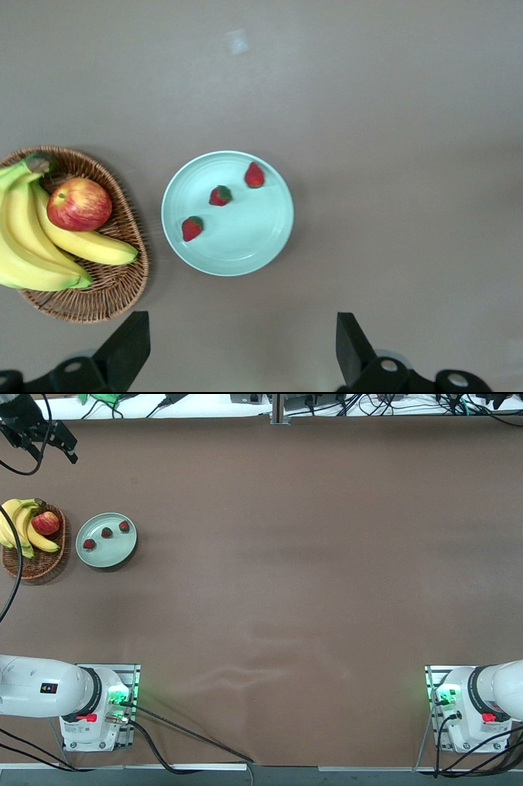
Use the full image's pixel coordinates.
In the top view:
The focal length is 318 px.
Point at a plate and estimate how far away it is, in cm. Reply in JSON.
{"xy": [269, 242], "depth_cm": 50.5}
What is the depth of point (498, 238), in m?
0.545
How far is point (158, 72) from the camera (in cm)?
44.7
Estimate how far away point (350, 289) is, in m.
0.549
